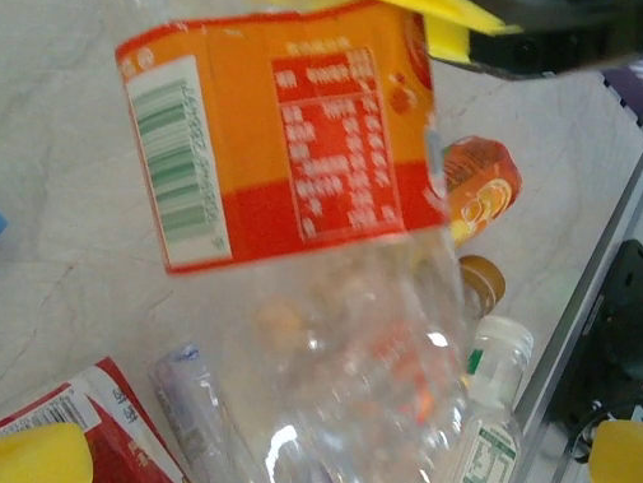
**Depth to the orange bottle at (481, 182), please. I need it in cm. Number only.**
31.6

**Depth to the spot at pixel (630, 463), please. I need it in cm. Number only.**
7.8

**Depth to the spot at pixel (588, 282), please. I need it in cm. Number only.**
42.5

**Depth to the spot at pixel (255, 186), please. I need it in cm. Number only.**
8.0

